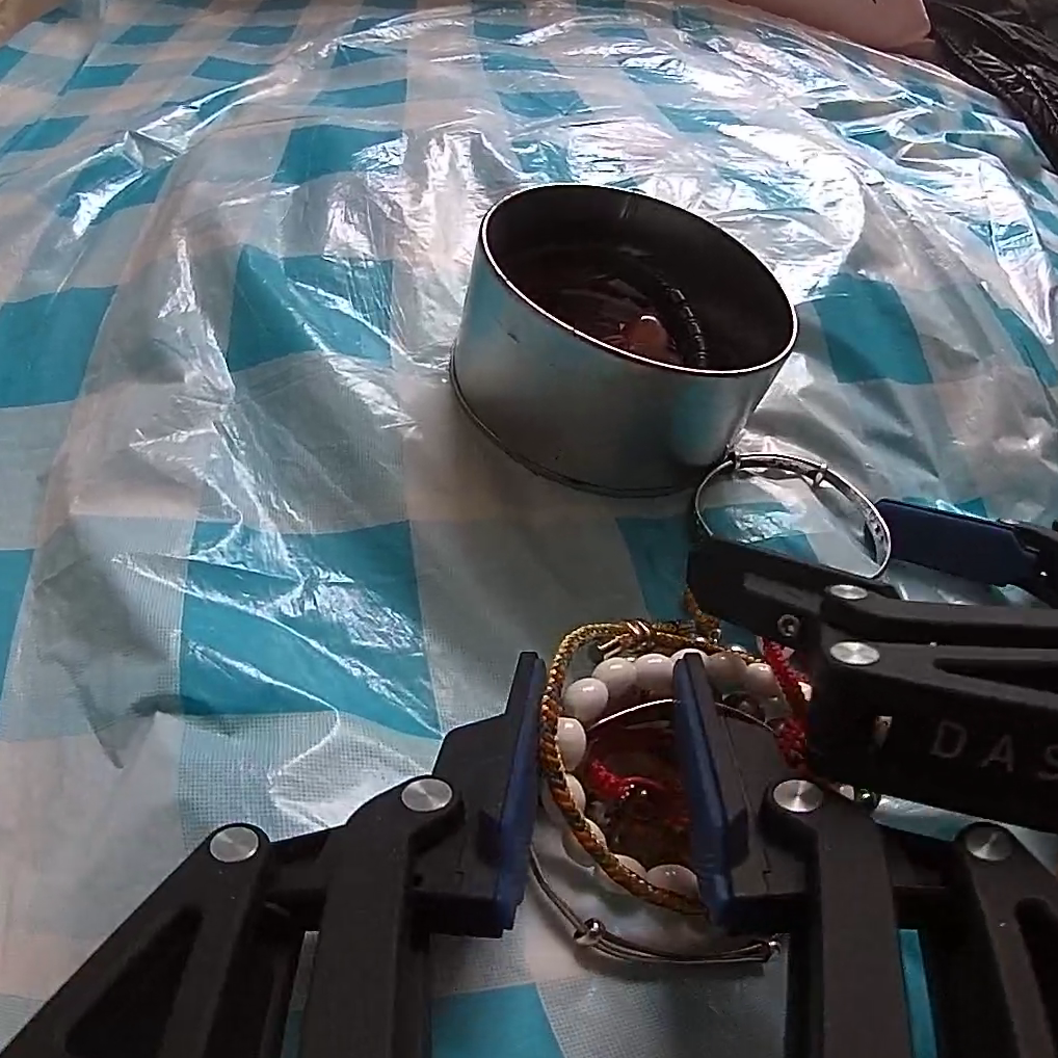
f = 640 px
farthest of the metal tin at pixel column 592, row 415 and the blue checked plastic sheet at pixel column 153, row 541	The metal tin.
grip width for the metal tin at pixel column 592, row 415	8.4cm.
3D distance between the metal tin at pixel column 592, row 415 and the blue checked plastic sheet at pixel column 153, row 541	11.3cm.
